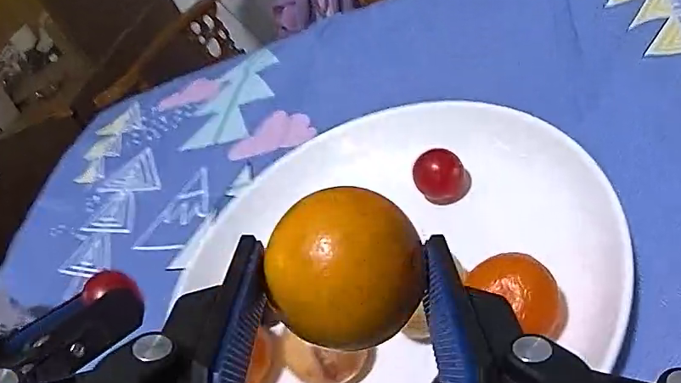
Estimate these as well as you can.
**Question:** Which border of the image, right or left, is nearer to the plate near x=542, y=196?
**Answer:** Right.

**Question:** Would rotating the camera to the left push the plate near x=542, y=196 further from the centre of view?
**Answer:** Yes.

